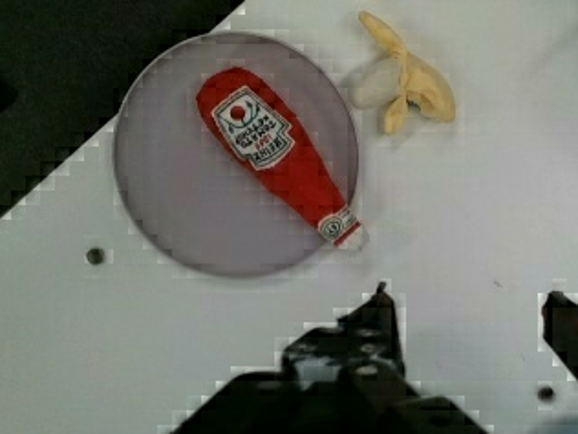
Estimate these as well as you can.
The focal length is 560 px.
Operator: When the peeled banana is moved to the ketchup, does it go right or left in the photo?
Robot: left
Operator: In the robot's view, is the ketchup narrower than 100 mm? Reply YES or NO.
Robot: YES
Operator: quick one: does the ketchup move right or left to get to the plate at (167, 227)?
Robot: left
Operator: Looking at the picture, is the plate at (167, 227) down or up from the ketchup? Just say which.
Robot: down
Operator: Moving the peeled banana toward the ketchup: up or down, as seen in the picture?
Robot: down
